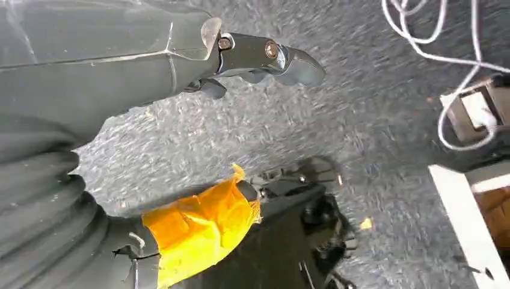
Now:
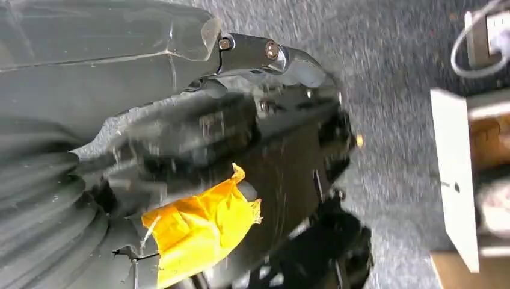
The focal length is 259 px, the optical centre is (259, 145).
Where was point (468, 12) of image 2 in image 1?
[442, 96]
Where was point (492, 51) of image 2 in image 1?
[476, 126]
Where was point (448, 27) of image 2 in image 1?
[428, 109]
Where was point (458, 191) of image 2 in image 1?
[492, 277]
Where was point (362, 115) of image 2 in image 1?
[366, 196]
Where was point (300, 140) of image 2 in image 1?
[280, 228]
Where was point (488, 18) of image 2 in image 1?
[463, 98]
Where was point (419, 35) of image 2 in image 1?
[404, 117]
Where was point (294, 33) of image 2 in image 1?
[288, 123]
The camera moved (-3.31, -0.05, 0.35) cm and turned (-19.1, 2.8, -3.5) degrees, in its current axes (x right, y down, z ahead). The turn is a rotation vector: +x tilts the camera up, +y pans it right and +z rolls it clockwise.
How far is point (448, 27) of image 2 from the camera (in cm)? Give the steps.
Match in image 1: (428, 109)
Lens distortion: small
With the camera's turn undone = (428, 109) rotated by (19.1, -2.8, 3.5) degrees = (431, 27)
Parallax in x = 431 - 448 = -17 px
Pixels from centre = 431 - 259 = 172 px
Depth = (focal length · move right - pixels from centre · move ahead) / parallax = (259 · (-3.31) - 172 · 0.35) / (-17) = (-857.29 - 60.2) / (-17) = -917.49 / (-17) = 54.0 cm
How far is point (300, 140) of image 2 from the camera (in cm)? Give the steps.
Match in image 1: (280, 228)
Lens distortion: small
With the camera's turn undone = (280, 228) rotated by (19.1, -2.8, 3.5) degrees = (264, 140)
Parallax in x = 264 - 300 = -36 px
Pixels from centre = 264 - 259 = 5 px
Depth = (focal length · move right - pixels from centre · move ahead) / parallax = (259 · (-3.31) - 5 · 0.35) / (-36) = (-857.29 - 1.75) / (-36) = -859.04 / (-36) = 23.9 cm
